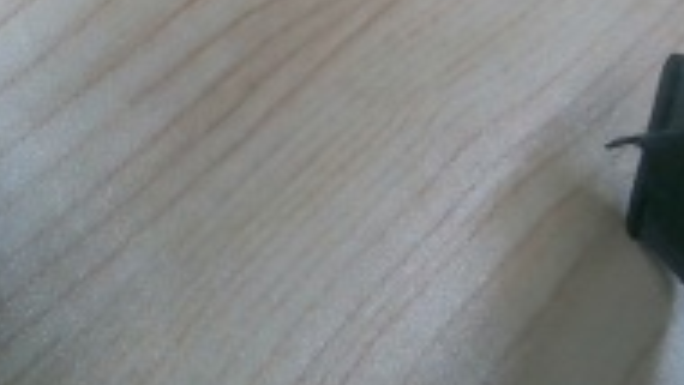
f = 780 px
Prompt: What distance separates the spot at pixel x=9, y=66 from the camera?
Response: 10.0 centimetres

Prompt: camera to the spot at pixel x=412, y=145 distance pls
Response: 10.6 centimetres

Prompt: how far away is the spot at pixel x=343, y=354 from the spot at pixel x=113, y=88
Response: 4.5 centimetres

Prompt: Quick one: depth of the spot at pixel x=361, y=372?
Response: 9.7 centimetres

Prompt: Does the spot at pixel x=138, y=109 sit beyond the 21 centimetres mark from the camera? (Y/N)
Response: N

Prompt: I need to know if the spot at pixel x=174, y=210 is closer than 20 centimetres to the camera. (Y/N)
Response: Y

